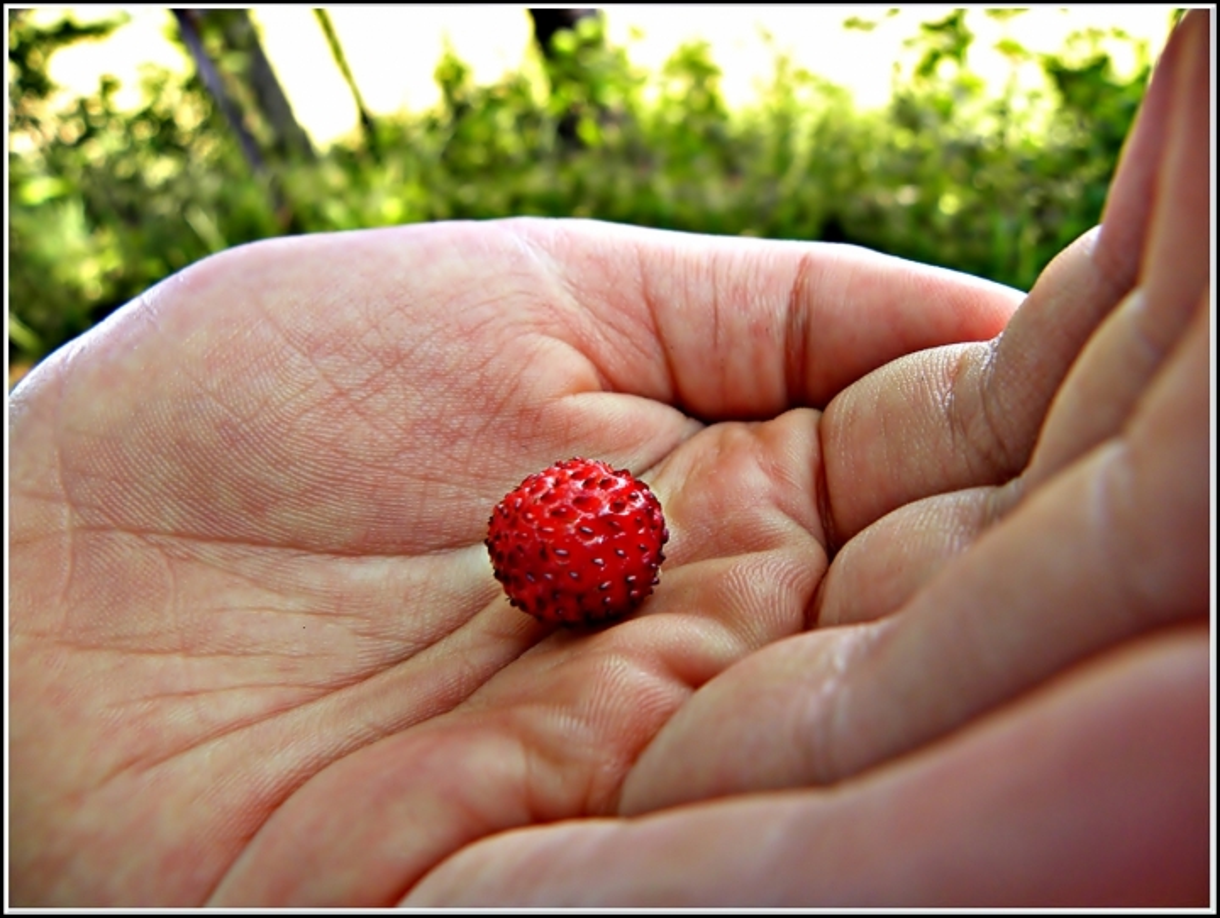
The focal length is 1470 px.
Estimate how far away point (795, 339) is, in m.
0.123
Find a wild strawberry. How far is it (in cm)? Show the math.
Pixel: (578, 542)
Edge pixels: (492, 558), (665, 527)
Span in pixels = √((665 - 492)² + (558 - 527)²) = 176 px
Physical span ≈ 1.3 cm
Depth = focal length · physical span / span in pixels = 1470 · 1.3 / 176 = 10.9 cm
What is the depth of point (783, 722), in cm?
8.5
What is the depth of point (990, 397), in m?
0.105
